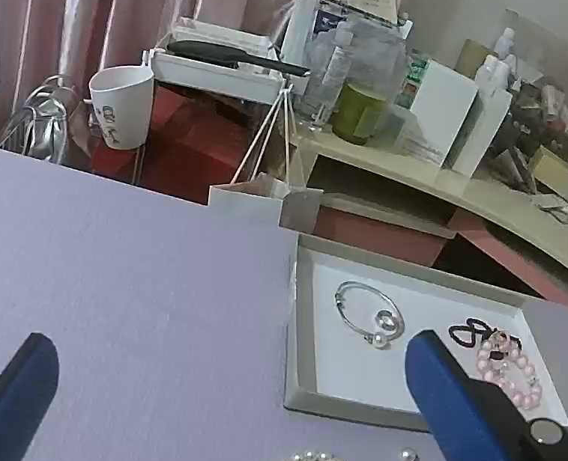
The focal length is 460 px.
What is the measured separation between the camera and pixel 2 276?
0.31 meters

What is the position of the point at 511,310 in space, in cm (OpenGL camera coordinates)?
(27.2, -9.6, -49.5)

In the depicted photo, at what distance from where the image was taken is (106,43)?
91.1cm

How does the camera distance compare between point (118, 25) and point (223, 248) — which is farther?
point (118, 25)

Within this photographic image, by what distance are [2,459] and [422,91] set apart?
34.40 inches

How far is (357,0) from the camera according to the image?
81.0 cm

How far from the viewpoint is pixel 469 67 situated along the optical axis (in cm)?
107.8

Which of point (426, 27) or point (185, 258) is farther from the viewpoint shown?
point (426, 27)

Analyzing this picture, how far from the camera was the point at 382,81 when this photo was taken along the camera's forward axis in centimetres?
80.8

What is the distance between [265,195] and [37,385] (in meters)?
0.66

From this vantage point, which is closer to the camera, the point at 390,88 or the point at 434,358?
the point at 434,358

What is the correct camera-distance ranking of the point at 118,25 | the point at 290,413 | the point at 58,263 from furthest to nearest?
the point at 118,25 → the point at 58,263 → the point at 290,413

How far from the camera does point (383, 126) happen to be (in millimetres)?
850

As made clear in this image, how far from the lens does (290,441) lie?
28.6 cm

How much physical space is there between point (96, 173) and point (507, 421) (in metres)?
0.77

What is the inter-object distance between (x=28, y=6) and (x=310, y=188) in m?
0.75

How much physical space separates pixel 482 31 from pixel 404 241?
2.078 ft

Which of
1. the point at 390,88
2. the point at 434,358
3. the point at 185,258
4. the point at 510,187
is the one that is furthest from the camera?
the point at 510,187

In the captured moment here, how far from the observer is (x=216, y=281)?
39.2 cm

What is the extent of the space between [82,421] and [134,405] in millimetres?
37

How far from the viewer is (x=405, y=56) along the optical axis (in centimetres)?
80.1

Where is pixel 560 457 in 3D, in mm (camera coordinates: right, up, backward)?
(52, -42, -66)

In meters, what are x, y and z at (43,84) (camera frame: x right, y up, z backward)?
(-0.523, 0.324, -0.878)
